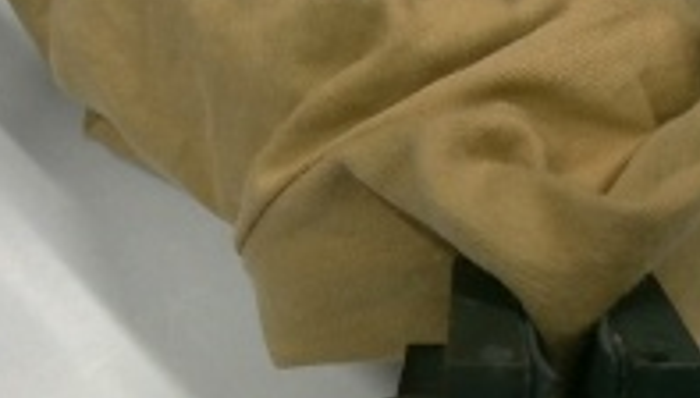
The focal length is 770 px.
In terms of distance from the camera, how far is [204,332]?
0.578 ft

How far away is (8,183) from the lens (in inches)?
8.18

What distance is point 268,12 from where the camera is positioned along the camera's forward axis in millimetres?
102

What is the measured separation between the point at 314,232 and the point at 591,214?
0.034 meters

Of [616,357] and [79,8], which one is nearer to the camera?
[616,357]

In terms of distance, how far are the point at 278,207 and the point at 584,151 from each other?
0.124 feet

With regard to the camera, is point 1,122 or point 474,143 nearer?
point 474,143

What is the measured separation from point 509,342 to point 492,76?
0.103 ft

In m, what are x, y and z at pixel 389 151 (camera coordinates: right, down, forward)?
(0.005, -0.005, 0.089)

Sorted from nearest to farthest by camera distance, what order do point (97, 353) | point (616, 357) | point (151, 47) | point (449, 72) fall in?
1. point (616, 357)
2. point (449, 72)
3. point (151, 47)
4. point (97, 353)

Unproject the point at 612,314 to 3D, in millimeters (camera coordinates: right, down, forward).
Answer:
(29, 12, 80)

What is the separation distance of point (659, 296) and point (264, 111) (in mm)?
54

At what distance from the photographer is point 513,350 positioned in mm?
76

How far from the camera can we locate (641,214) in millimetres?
77

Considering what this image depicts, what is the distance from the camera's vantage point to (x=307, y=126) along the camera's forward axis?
0.319 feet

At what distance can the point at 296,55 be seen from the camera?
0.100m

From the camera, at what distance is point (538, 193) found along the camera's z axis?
8.2cm

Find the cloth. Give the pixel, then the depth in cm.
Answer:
[403,62], 9.4 cm
